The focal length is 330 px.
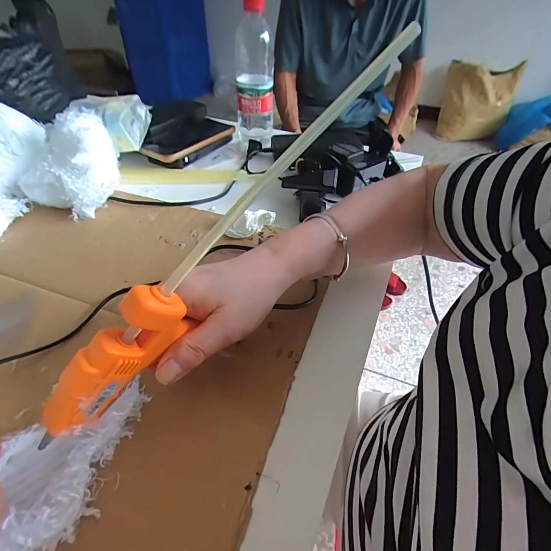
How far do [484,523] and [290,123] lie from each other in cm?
145.4

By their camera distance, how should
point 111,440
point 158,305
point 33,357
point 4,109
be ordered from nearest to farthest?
point 158,305, point 111,440, point 33,357, point 4,109

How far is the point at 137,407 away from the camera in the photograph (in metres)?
0.249

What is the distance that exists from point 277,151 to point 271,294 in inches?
15.58

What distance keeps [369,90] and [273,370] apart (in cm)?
128.6

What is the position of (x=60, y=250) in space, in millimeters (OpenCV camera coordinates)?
(-257, -30, 400)

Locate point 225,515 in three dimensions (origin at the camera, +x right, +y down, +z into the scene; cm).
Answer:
(-3.1, 15.1, 21.0)

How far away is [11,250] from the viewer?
15.51 inches

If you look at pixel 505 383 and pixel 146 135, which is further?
pixel 146 135

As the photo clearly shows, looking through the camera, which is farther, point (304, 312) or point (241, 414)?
point (304, 312)

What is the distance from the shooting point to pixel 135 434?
0.239 meters

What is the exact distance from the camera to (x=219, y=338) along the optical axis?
0.222 metres

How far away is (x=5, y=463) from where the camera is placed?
22.2cm

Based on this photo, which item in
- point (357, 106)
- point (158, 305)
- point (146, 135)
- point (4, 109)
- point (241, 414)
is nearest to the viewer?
point (158, 305)

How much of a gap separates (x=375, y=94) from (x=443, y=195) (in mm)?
1252

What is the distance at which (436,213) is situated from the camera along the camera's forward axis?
300mm

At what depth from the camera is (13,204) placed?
1.375ft

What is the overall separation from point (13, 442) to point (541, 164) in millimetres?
407

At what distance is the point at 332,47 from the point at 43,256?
940 mm

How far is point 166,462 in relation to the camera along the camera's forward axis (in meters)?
0.231

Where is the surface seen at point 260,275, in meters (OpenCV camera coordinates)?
(-0.011, 0.000, 0.245)

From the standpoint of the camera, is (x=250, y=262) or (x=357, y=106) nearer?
(x=250, y=262)

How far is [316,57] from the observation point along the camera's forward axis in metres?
1.069
